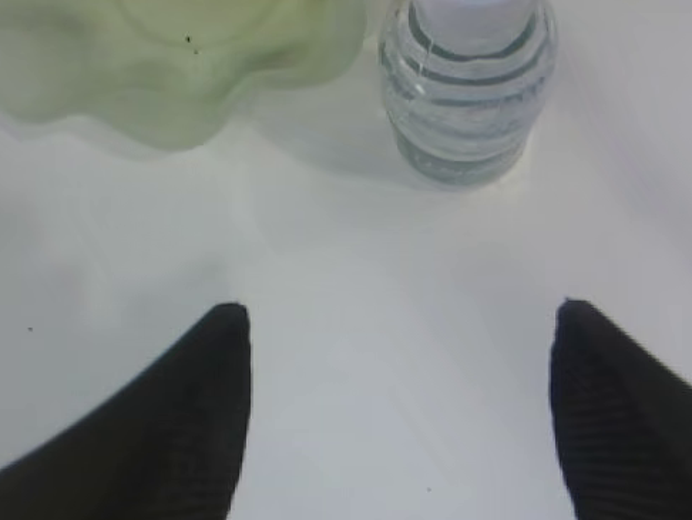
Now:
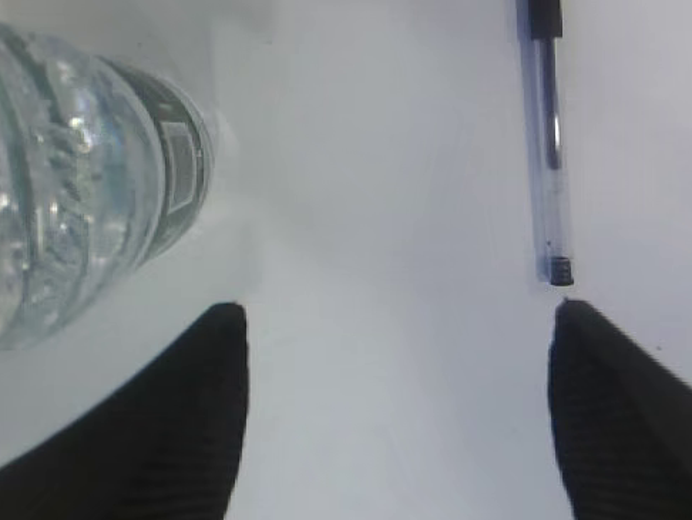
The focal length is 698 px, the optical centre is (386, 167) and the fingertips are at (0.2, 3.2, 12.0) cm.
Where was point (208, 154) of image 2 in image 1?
[518, 148]
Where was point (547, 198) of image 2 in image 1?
out of view
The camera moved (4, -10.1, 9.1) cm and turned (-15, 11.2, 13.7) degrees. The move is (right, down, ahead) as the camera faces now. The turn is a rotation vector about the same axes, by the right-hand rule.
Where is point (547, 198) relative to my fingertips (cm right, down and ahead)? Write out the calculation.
Same point in image 1: out of view, so can't triangulate
Depth ~ 24.1 cm
Right of the camera = (x - centre x) * depth / focal length = (547 - 386) * 24.1 / 698 = 5.6 cm
Down from the camera = (y - centre y) * depth / focal length = (198 - 167) * 24.1 / 698 = 1.1 cm
Offset = (right, down, depth) - fingertips = (5.6, 1.1, 24.1) - (0.2, 3.2, 12.0) = (5.4, -2.1, 12.1) cm
Between the fingers? no
